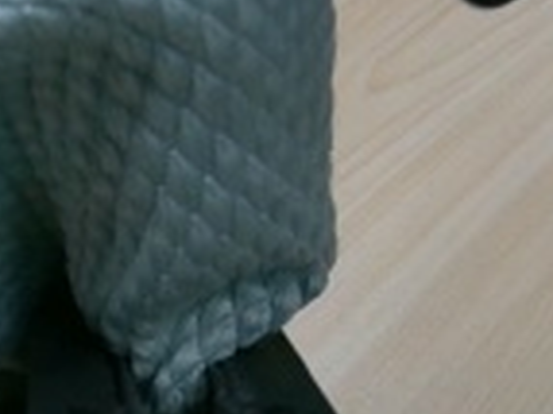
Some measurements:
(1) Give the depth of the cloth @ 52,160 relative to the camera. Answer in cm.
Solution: Approximately 8.2 cm.
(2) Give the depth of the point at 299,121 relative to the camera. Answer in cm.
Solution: Approximately 8.7 cm.
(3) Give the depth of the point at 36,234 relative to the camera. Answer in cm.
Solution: Approximately 9.0 cm.
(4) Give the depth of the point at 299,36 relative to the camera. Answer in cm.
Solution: Approximately 8.5 cm.
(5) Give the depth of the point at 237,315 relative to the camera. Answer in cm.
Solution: Approximately 8.9 cm.
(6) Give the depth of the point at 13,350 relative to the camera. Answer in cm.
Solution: Approximately 9.4 cm.
